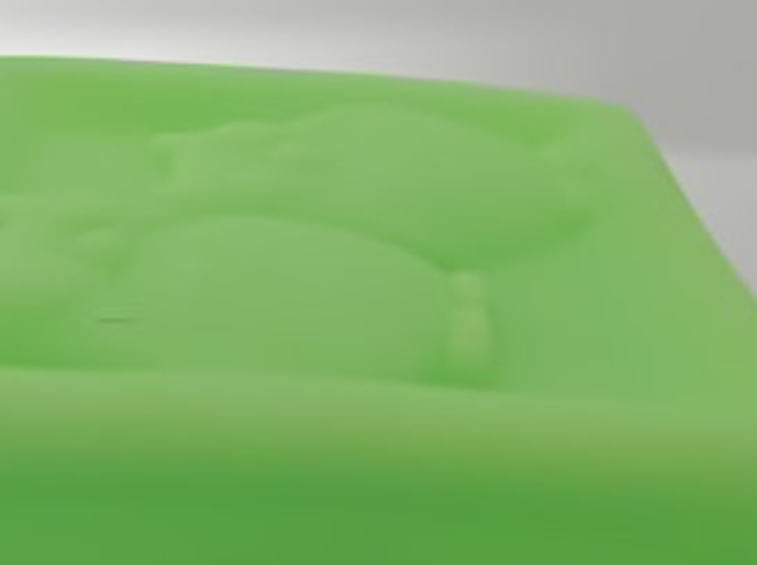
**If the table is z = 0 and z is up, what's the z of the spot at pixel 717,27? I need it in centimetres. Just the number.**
0.0

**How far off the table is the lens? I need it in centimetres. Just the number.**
20.4

